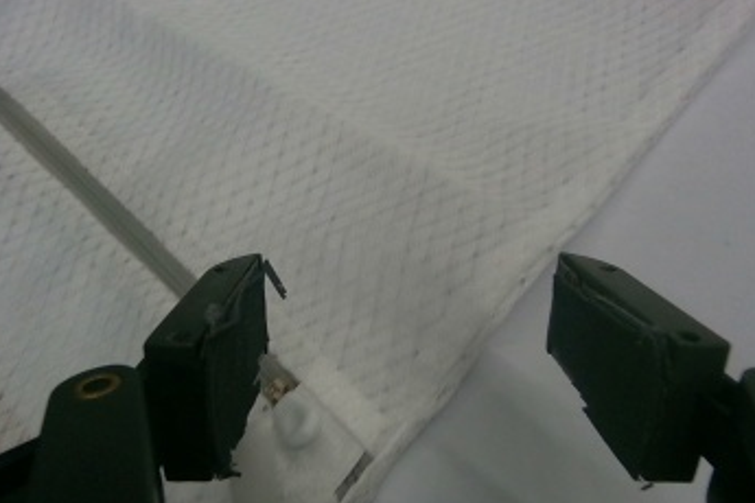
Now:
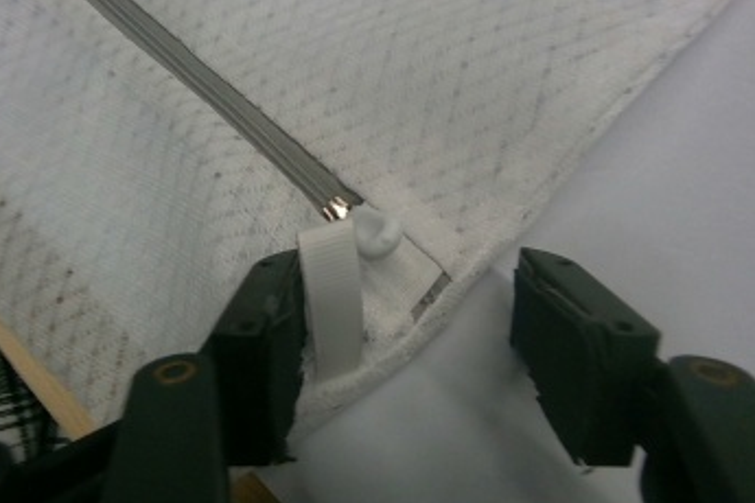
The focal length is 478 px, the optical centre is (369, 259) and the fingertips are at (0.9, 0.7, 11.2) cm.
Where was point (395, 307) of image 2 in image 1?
[321, 487]
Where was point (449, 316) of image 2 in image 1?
[373, 492]
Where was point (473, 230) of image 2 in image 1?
[394, 410]
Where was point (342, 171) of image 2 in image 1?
[281, 355]
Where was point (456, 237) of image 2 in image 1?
[378, 417]
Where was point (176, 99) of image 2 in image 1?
[145, 288]
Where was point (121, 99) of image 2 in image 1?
[99, 287]
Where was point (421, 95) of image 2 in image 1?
[350, 288]
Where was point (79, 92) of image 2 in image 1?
[65, 281]
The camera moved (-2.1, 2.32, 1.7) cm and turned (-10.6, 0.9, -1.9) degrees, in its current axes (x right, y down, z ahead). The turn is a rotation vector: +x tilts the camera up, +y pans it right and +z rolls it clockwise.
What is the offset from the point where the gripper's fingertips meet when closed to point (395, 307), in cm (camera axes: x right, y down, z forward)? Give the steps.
Same point in image 1: (321, 487)
Lens distortion: small
Corrected for the turn = (321, 487) rotated by (10.6, -0.9, 1.9) degrees = (311, 385)
Parallax in x = 311 − 395 = -84 px
Pixels from centre = 311 − 369 = -58 px
Depth = (focal length × move right − pixels from centre × move ahead) ÷ parallax = (478 × (-2.1) − (-58) × 1.7) ÷ (-84) = (-1003.8 − (-98.6)) ÷ (-84) = -905.2 ÷ (-84) = 10.8 cm
Right of the camera = (x − centre x) × depth ÷ focal length = (395 − 369) × 10.8 ÷ 478 = 0.6 cm
Down from the camera = (y − centre y) × depth ÷ focal length = (307 − 259) × 10.8 ÷ 478 = 1.1 cm
From the fingertips = (right, down, depth) − fingertips = (0.6, 1.1, 10.8) − (0.9, 0.7, 11.2) = (-0.3, 0.4, -0.4) cm
If I closed now, would that point be between the fingertips? yes
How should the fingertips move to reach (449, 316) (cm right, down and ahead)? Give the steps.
Same point in image 1: (373, 492)
Lens distortion: small
Corrected for the turn = (373, 492) rotated by (10.6, -0.9, 1.9) degrees = (360, 390)
Parallax in x = 360 − 449 = -89 px
Pixels from centre = 360 − 369 = -9 px
Depth = (focal length × move right − pixels from centre × move ahead) ÷ parallax = (478 × (-2.1) − (-9) × 1.7) ÷ (-89) = (-1003.8 − (-15.3)) ÷ (-89) = -988.5 ÷ (-89) = 11.1 cm
Right of the camera = (x − centre x) × depth ÷ focal length = (449 − 369) × 11.1 ÷ 478 = 1.9 cm
Down from the camera = (y − centre y) × depth ÷ focal length = (316 − 259) × 11.1 ÷ 478 = 1.3 cm
From the fingertips = (right, down, depth) − fingertips = (1.9, 1.3, 11.1) − (0.9, 0.7, 11.2) = (1.0, 0.6, -0.1) cm
If I closed now, would that point be between the fingertips? yes
